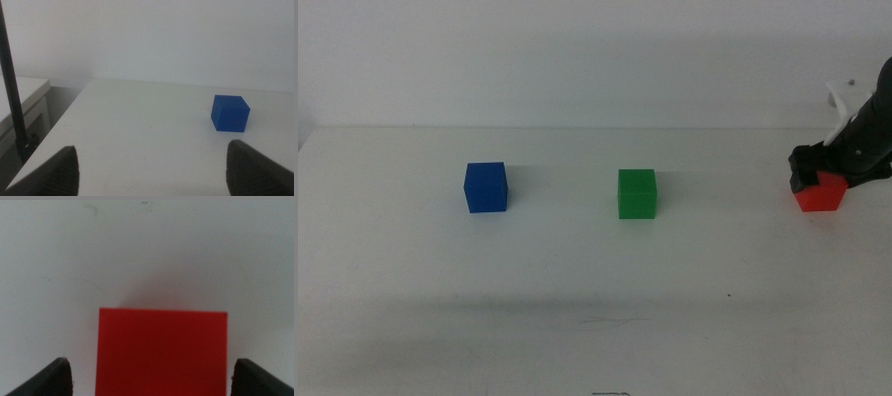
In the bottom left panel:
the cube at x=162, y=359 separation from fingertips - 1.6 centimeters
